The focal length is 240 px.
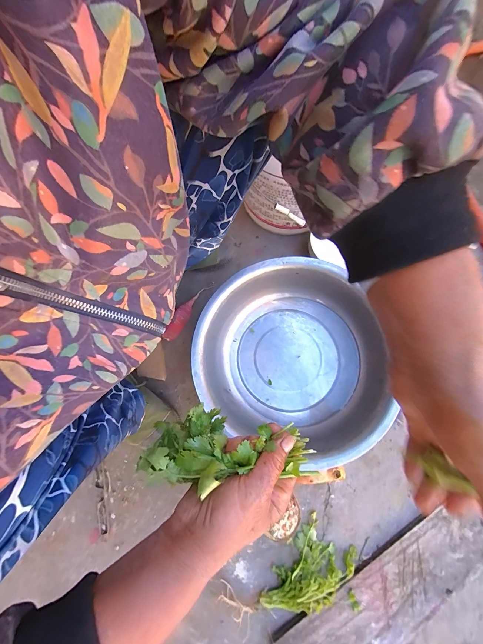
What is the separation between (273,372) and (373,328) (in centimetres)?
20.2

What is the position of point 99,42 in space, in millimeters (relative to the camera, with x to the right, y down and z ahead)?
(-58, -114, 98)

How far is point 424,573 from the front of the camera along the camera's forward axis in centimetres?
40.8

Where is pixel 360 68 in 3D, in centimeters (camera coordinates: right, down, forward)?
(6.1, -12.8, 12.2)

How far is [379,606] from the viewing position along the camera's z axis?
15.44 inches

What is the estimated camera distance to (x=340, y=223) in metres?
0.149

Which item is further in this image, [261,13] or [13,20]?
[261,13]

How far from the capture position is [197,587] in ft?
0.576

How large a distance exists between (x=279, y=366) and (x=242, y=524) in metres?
0.322

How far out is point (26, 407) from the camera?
0.431ft

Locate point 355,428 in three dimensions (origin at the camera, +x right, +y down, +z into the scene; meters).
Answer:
(0.179, 0.167, 0.379)

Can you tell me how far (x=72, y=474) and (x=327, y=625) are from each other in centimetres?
46.9

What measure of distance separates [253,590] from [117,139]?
61.1cm

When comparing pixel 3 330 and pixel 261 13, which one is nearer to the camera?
pixel 261 13

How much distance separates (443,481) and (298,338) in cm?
32.1

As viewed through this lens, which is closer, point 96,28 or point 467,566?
point 96,28

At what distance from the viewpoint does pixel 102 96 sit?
0.110m

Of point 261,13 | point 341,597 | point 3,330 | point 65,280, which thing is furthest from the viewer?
point 341,597

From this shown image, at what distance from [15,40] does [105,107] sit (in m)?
0.032

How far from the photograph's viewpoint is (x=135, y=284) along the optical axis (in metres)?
0.193

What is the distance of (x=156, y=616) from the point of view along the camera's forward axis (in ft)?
0.534

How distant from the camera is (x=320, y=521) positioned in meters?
0.423

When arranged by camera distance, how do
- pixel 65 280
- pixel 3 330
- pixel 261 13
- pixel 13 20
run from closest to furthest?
1. pixel 13 20
2. pixel 261 13
3. pixel 3 330
4. pixel 65 280
